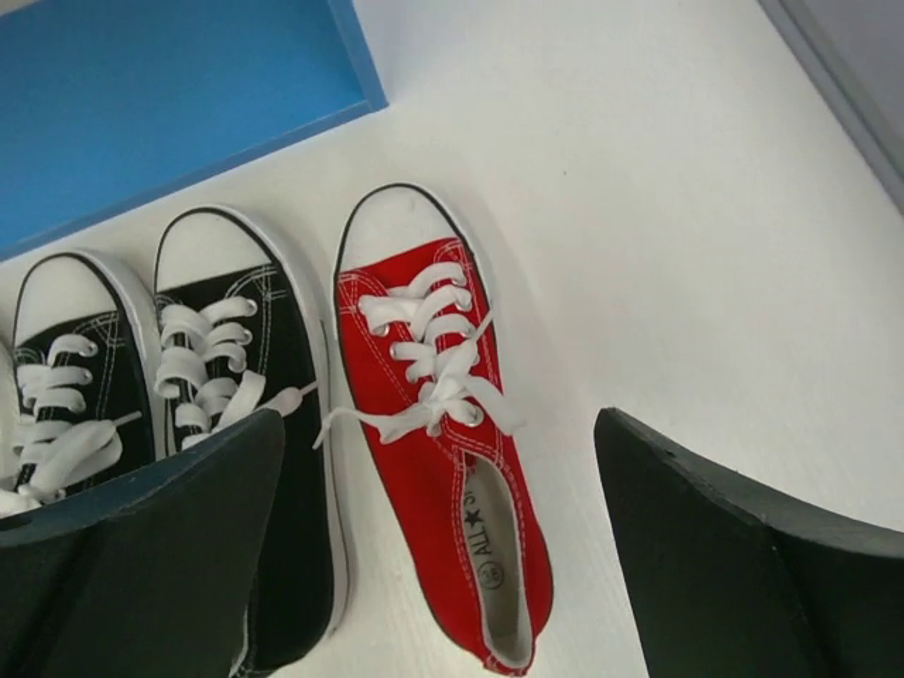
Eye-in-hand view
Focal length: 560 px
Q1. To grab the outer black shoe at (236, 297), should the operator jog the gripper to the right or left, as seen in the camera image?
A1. Left

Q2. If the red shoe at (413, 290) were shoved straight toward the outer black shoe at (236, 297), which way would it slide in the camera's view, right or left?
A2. Left

